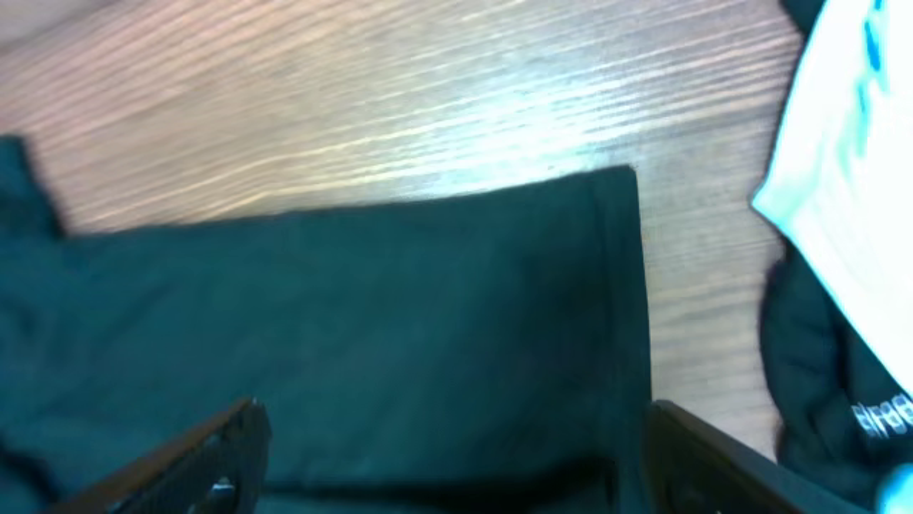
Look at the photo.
- How far must I translate sideways so my jaws align with the black fabric seen at (x=425, y=326) (centimeters)? Leave out the unit. Positive means left.
= 1.6
- What is the projected distance from the fingertips to the black fabric seen at (x=425, y=326) along the approach direction (centimeters)? Leave out the unit.
= 15.6
